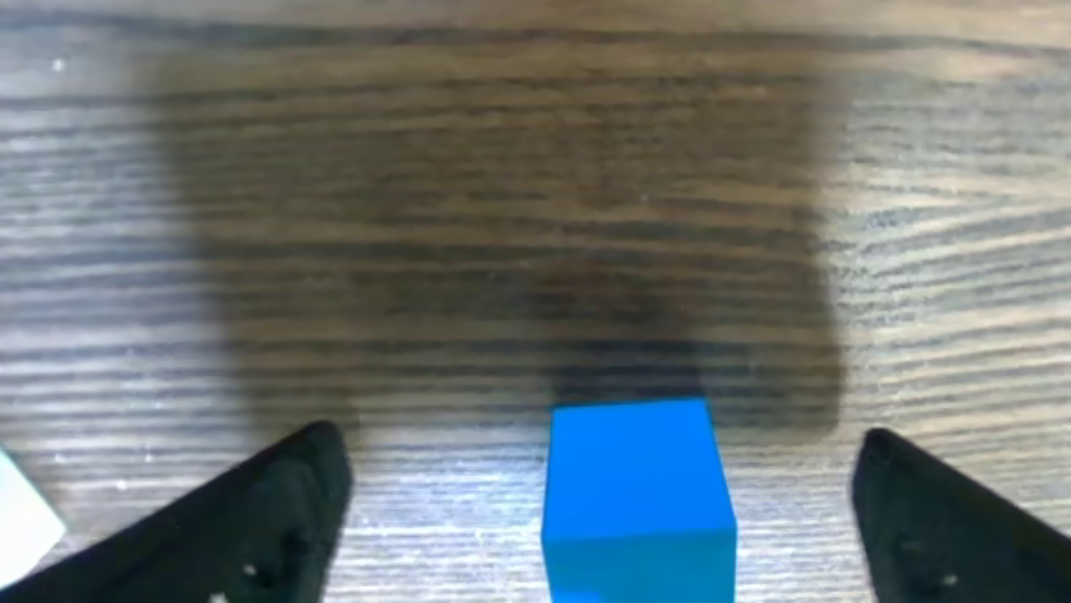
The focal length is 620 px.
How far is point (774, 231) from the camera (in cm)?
8.9
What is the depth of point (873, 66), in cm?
7.9
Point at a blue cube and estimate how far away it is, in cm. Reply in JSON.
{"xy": [639, 530], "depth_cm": 7.9}
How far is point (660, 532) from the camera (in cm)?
7.9
